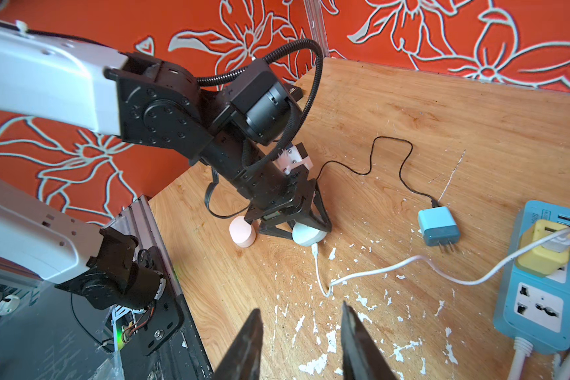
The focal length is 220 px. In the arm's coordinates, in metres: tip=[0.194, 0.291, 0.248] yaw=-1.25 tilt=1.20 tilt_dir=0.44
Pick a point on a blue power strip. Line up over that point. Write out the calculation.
Blue power strip: pixel (537, 298)
Spot straight below the gripper: (360, 371)
Error right in the image ~ 0.194 m
Error up in the image ~ 0.051 m
Image right, in the arm's axes = (cos(yaw), sin(yaw)) = (cos(-1.25), sin(-1.25)) = (0.315, -0.949)
Image up, in the arm's axes = (-sin(yaw), cos(yaw)) = (0.949, 0.315)
Move = error right * image right + error up * image up = 0.194 * (0.315, -0.949) + 0.051 * (0.949, 0.315) = (0.110, -0.168) m
New position = tip + move = (0.194, 0.291) + (0.110, -0.168) = (0.304, 0.123) m
Length of the move = sqrt(0.110**2 + (-0.168)**2) = 0.201 m
Already lined up (within 0.02 m)? 0.201 >= 0.02, so no
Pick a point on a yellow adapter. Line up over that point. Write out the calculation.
Yellow adapter: pixel (540, 254)
Spot straight below the gripper: (360, 371)
Error right in the image ~ 0.194 m
Error up in the image ~ 0.077 m
Image right, in the arm's axes = (cos(yaw), sin(yaw)) = (cos(-1.25), sin(-1.25)) = (0.315, -0.949)
Image up, in the arm's axes = (-sin(yaw), cos(yaw)) = (0.949, 0.315)
Move = error right * image right + error up * image up = 0.194 * (0.315, -0.949) + 0.077 * (0.949, 0.315) = (0.134, -0.160) m
New position = tip + move = (0.194, 0.291) + (0.134, -0.160) = (0.328, 0.131) m
Length of the move = sqrt(0.134**2 + (-0.160)**2) = 0.209 m
Already lined up (within 0.02 m)? 0.209 >= 0.02, so no
